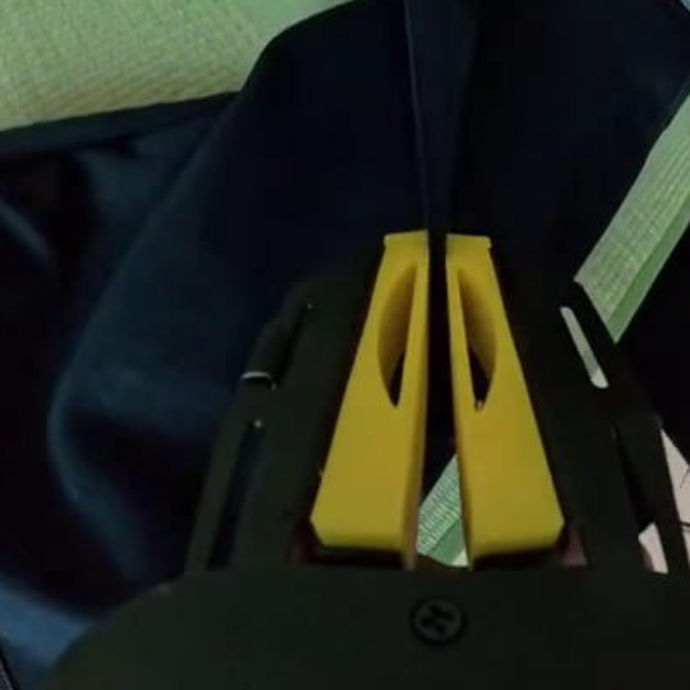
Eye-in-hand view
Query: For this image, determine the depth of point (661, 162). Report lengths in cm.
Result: 36.9 cm
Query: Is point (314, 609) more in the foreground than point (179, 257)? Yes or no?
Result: Yes
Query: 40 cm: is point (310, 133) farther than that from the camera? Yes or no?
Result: No
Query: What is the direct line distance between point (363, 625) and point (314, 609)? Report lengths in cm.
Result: 0.6 cm
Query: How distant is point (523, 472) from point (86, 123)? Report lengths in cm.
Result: 27.7 cm
